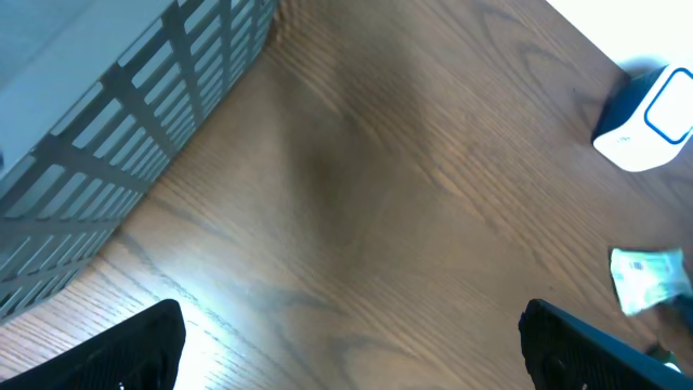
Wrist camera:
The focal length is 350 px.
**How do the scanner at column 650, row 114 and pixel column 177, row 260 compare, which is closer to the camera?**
Pixel column 177, row 260

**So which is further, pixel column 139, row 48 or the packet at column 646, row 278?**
The packet at column 646, row 278

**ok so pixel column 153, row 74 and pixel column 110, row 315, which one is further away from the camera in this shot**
Pixel column 110, row 315

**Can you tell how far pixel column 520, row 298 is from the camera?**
About 44.1cm

